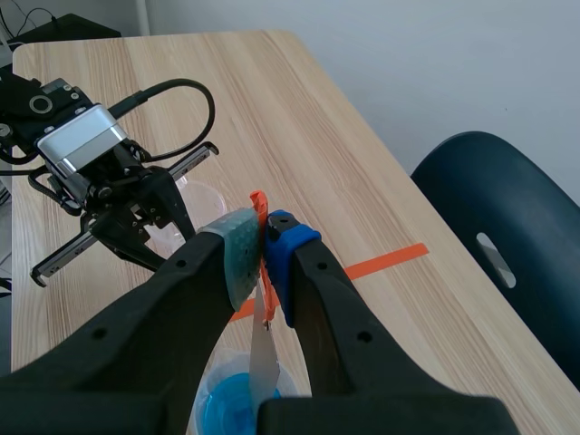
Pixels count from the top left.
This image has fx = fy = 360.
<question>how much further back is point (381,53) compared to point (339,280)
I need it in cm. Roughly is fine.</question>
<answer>93</answer>
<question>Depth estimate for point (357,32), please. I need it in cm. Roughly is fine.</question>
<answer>101</answer>
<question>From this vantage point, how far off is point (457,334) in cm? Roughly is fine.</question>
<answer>46</answer>
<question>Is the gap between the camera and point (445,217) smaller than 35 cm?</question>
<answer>no</answer>
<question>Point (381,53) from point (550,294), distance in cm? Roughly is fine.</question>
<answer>77</answer>
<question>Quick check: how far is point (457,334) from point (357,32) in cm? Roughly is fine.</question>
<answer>87</answer>
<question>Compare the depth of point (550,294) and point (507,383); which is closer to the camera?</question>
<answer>point (507,383)</answer>
